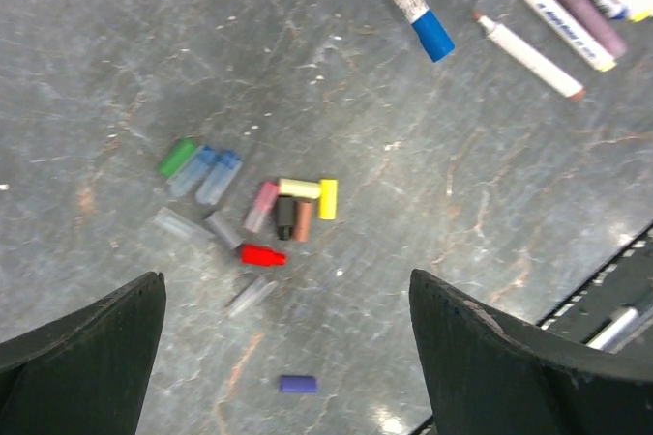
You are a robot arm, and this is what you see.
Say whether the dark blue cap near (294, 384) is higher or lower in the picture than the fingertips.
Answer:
Lower
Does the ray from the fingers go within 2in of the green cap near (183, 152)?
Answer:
No
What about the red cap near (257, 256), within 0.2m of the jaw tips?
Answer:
Yes
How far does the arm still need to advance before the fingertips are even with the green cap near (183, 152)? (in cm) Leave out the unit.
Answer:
15.0
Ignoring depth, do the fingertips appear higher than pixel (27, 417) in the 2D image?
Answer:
Yes
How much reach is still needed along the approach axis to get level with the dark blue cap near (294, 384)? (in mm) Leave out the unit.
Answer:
37
